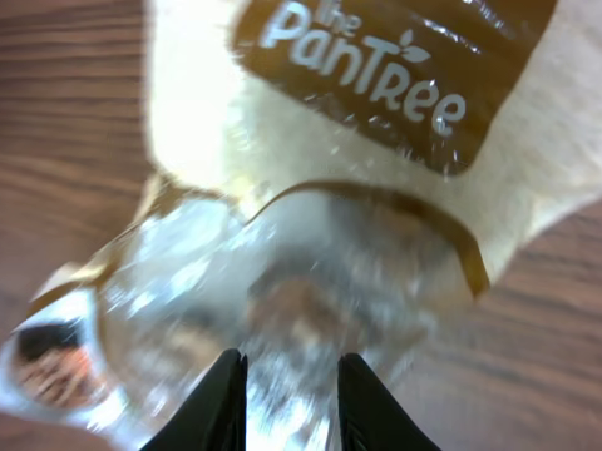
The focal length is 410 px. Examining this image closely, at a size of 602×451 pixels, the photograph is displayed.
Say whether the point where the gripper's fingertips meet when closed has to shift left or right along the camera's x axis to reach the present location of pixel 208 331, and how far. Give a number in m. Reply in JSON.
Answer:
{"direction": "left", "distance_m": 0.036}

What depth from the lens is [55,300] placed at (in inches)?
7.18

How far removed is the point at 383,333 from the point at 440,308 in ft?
0.072

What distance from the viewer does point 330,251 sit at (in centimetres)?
14.0

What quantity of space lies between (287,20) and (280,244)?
7.4 cm

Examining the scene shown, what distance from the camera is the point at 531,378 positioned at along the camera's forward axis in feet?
0.459

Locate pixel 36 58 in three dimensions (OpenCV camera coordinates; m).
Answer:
(-0.105, -0.067, 0.161)

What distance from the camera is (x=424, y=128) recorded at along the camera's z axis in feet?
0.417

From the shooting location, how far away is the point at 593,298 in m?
0.127

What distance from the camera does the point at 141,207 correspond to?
0.166m

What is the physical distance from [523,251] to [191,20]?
0.135m

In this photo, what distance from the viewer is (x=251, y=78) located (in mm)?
138

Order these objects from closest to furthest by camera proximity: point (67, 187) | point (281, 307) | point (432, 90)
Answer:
point (432, 90)
point (281, 307)
point (67, 187)

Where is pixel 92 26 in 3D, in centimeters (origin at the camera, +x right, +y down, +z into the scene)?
(-7.8, -7.4, 15.0)

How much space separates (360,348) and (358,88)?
0.088 metres

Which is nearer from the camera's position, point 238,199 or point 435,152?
point 435,152

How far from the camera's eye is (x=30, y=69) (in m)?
0.163

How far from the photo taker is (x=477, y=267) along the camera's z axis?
135 mm

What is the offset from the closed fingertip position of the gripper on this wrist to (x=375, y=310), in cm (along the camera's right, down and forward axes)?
(2.5, -0.5, 4.6)

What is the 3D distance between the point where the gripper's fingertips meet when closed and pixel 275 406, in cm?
6.2

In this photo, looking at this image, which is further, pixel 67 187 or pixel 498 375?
pixel 67 187

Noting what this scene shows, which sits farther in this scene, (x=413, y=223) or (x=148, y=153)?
(x=148, y=153)

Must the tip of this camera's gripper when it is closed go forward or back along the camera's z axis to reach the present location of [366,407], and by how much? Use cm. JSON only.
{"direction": "back", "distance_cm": 2.8}

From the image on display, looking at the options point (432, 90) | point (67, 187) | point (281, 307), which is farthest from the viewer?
point (67, 187)

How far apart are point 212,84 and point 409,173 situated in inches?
2.95

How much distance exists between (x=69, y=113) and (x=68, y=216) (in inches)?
1.76

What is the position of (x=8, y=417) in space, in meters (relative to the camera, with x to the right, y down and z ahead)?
(-0.169, 0.111, 0.234)
